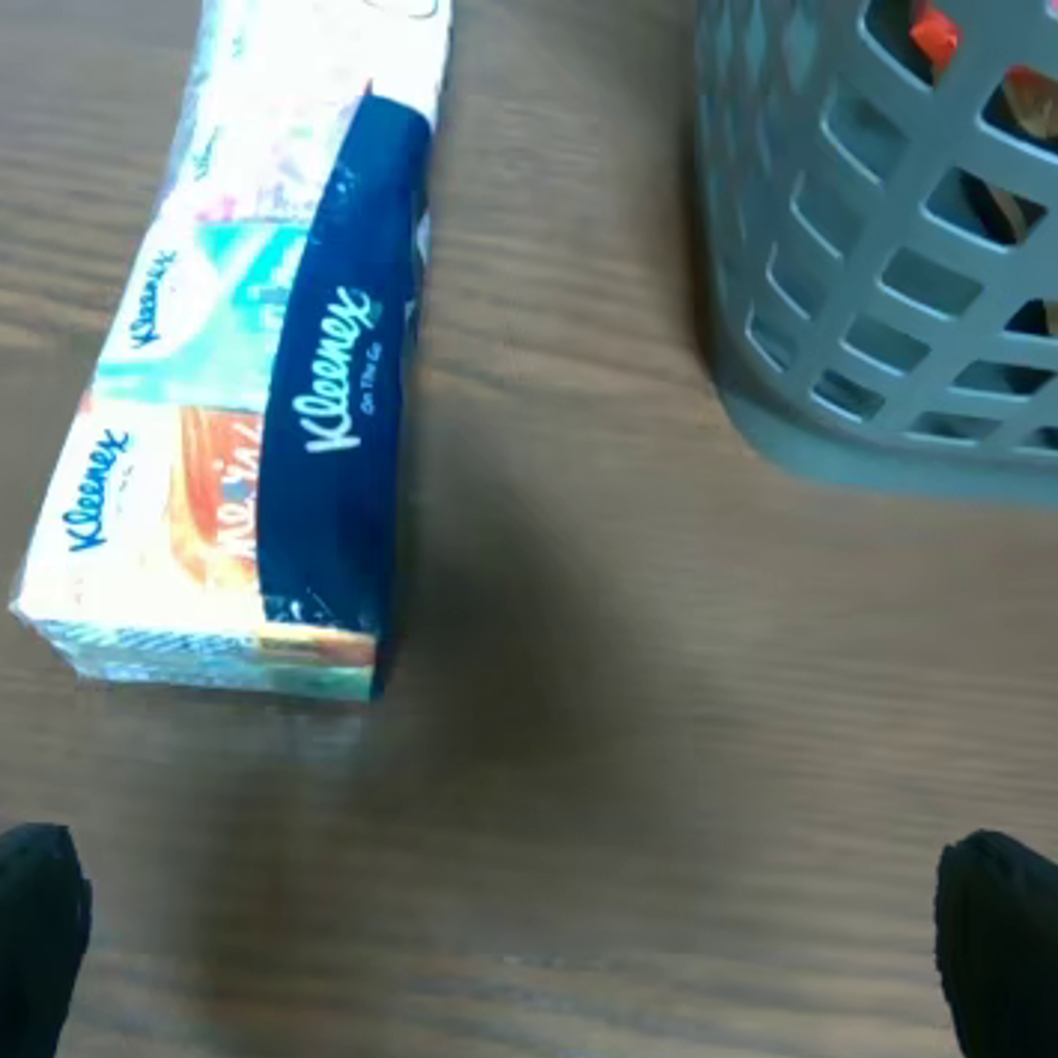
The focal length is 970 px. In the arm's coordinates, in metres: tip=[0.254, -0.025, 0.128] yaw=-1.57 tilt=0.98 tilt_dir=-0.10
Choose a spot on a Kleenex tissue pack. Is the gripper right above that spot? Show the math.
Kleenex tissue pack: at (210, 555)
Going straight down, the gripper lands at: (410, 994)
Gap right in the image ≈ -0.050 m
Gap up in the image ≈ 0.078 m
Image right, in the arm's axes = (cos(yaw), sin(yaw)) = (cos(-1.57), sin(-1.57)) = (0.001, -1.000)
Image up, in the arm's axes = (-sin(yaw), cos(yaw)) = (1.000, 0.001)
Move = gap right × image right + gap up × image up = -0.050 × (0.001, -1.000) + 0.078 × (1.000, 0.001) = (0.078, 0.050) m
New position = tip + move = (0.254, -0.025) + (0.078, 0.050) = (0.332, 0.025) m
Distance to move = √(0.078² + 0.050²) = 0.093 m
Lined up (within 0.02 m)? 0.093 ≥ 0.02, so no
